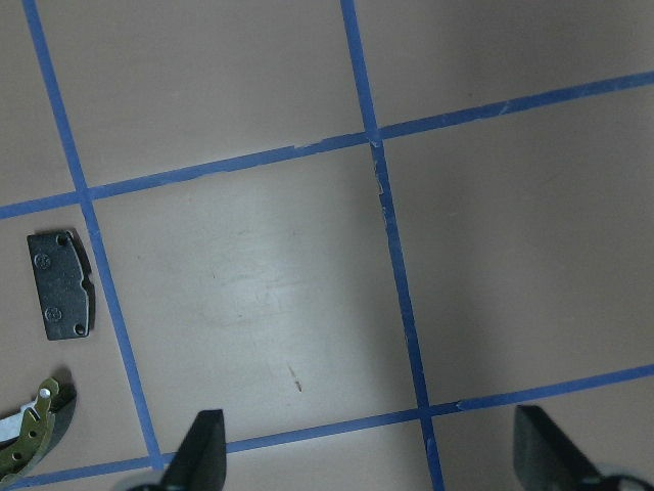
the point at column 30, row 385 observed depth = 41.3 cm
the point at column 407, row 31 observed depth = 36.3 cm
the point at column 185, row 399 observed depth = 41.3 cm
